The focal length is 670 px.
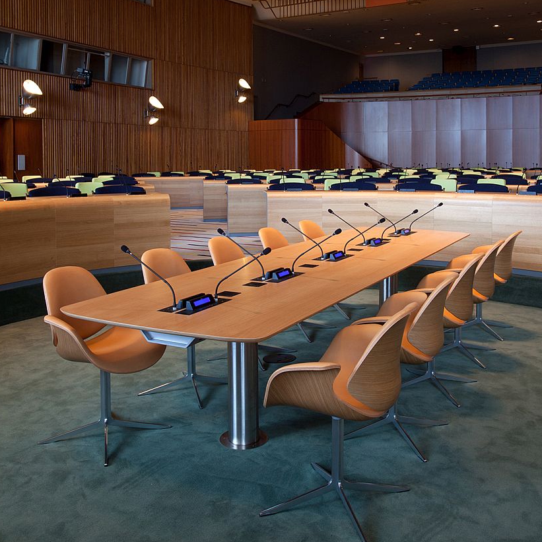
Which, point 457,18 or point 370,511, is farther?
point 457,18

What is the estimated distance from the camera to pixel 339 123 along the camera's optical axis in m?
22.3

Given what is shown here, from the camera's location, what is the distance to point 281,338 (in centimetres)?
530

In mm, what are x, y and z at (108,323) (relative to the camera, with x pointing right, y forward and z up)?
(-678, 2816, -218)

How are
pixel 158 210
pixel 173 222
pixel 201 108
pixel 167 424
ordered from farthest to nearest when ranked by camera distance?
pixel 201 108, pixel 173 222, pixel 158 210, pixel 167 424

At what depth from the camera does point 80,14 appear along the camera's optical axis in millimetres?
14943

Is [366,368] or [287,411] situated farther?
[287,411]

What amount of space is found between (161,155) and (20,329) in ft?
41.2

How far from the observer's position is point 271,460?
10.3ft

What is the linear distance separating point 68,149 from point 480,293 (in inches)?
488

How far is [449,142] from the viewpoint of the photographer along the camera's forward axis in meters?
20.7

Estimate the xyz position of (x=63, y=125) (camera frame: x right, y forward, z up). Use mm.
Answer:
(-4575, 14915, 3206)

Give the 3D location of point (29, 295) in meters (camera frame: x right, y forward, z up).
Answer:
(-2.05, 5.74, -0.21)

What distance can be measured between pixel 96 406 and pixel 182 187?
10.9 m

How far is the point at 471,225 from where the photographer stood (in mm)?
6799

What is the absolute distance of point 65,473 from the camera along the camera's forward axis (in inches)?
118

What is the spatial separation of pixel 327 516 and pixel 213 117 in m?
17.3

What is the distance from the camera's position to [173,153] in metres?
17.9

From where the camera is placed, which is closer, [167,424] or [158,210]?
[167,424]

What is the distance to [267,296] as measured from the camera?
11.1 feet

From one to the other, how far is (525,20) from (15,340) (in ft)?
66.5

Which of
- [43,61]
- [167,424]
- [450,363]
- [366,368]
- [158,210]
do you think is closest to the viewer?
[366,368]

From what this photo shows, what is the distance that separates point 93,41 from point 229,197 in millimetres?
7635
